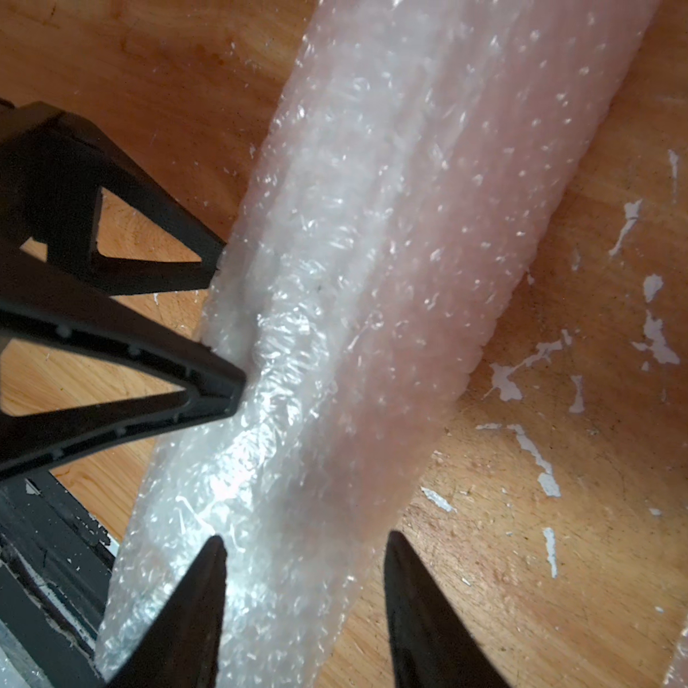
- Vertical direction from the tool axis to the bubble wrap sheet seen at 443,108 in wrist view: up
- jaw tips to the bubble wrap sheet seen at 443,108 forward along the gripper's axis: 5.0 centimetres
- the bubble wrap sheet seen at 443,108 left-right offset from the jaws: right 3.4 centimetres
